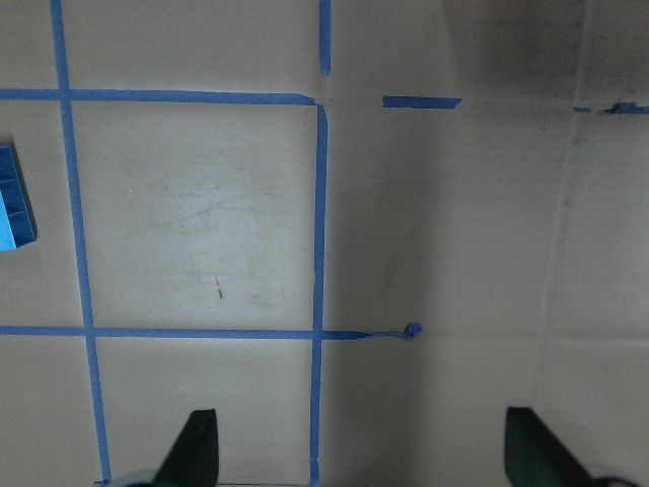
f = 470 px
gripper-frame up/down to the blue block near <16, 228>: up by 4.0 cm
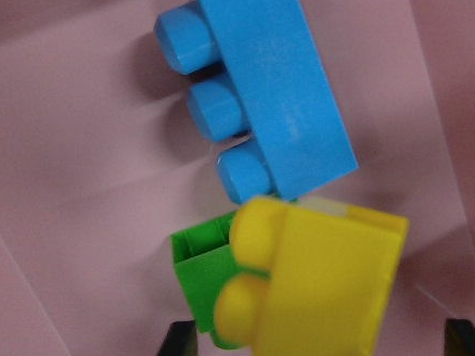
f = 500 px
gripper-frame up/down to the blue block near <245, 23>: up by 10.4 cm
